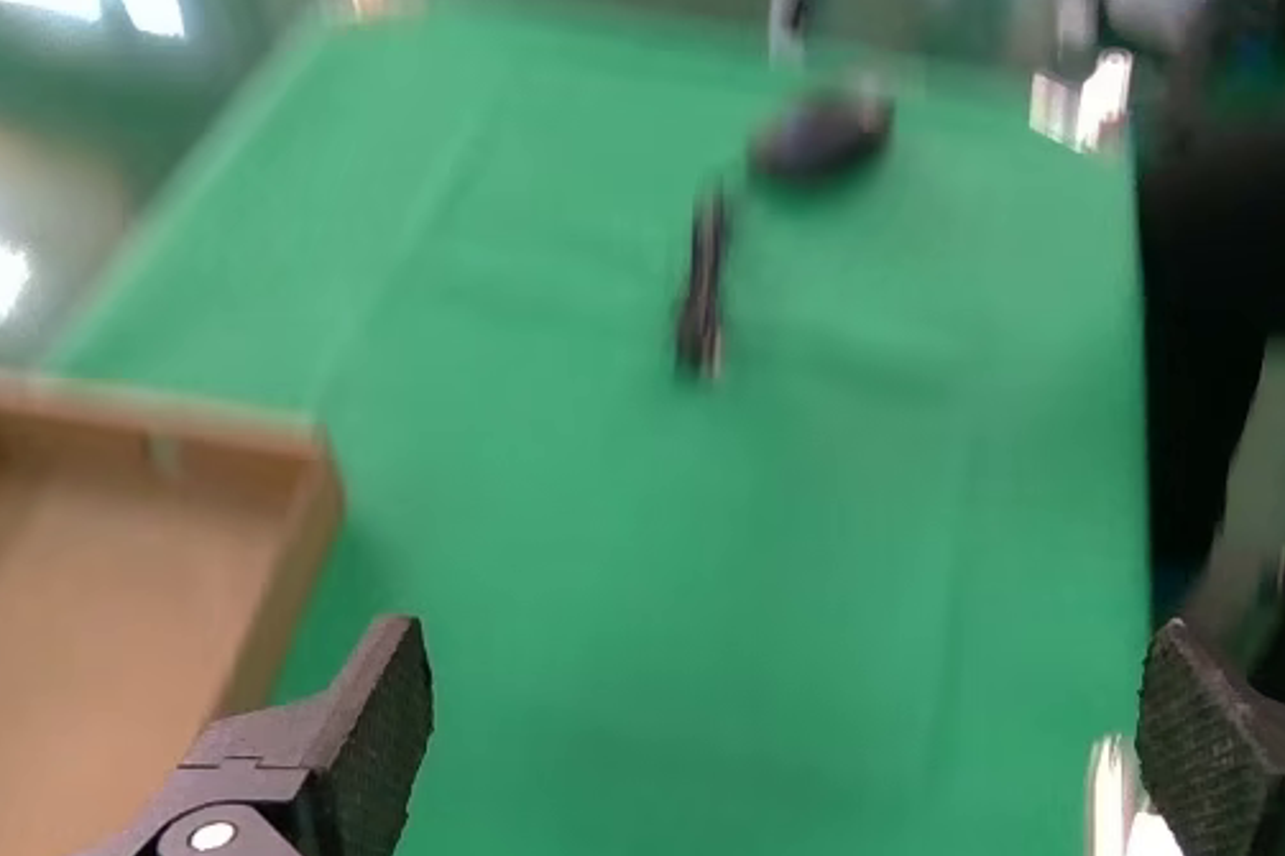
Q: How far does the black mouse located at <831, 129> sit from the green cloth located at <772, 583> (centimetres)? Leave out the unit.
A: 33.2
Q: How far into the scene is the green cloth located at <772, 583>, counting from the camera (centimetres)? Leave out the unit.
A: 54.0
Q: Exceeds 10 cm in width: the black mouse?
A: nope
